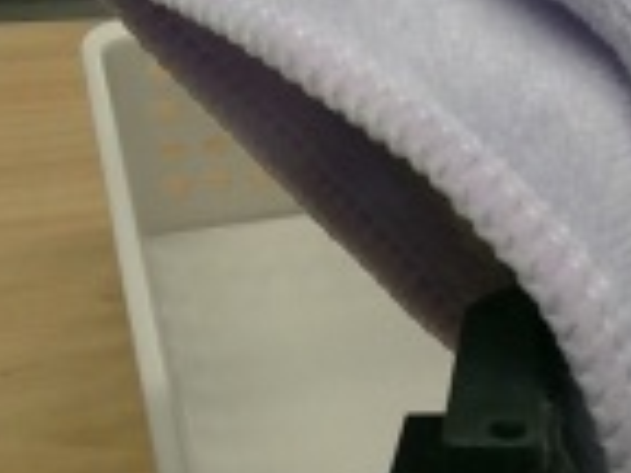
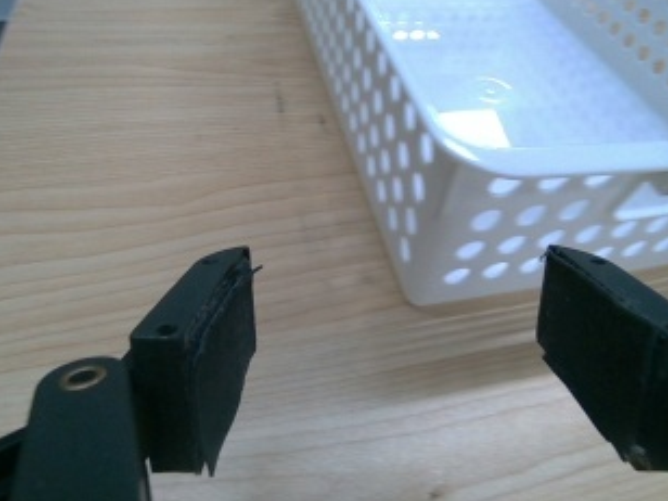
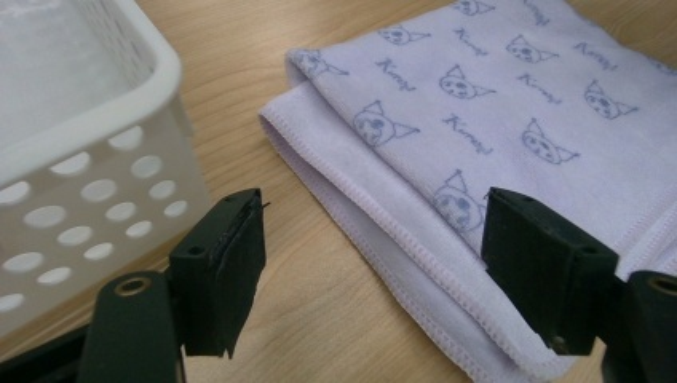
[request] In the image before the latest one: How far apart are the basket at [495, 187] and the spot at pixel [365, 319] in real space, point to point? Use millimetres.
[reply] 75 mm
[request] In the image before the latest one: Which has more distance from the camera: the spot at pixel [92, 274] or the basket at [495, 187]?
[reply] the spot at pixel [92, 274]
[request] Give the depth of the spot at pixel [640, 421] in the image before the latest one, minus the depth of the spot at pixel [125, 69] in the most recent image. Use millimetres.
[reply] -120 mm
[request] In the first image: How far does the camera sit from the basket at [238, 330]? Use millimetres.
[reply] 342 mm
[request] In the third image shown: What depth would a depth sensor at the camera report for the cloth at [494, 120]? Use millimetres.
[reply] 175 mm
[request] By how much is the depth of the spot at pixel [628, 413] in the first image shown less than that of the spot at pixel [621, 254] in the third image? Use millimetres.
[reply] 67 mm
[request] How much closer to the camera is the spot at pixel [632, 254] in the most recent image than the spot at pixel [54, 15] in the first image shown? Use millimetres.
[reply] 1404 mm
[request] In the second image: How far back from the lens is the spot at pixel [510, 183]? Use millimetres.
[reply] 124 mm
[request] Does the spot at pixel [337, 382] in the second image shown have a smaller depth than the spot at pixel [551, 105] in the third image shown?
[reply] yes
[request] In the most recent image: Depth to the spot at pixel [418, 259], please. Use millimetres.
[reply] 142 mm
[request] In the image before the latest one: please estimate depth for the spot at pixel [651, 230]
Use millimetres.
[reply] 168 mm
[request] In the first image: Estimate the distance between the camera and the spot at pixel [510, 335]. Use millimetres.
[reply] 93 mm
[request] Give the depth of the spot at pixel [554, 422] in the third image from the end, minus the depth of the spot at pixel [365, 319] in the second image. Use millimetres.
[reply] -96 mm
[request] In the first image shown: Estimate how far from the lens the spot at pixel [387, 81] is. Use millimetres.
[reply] 89 mm
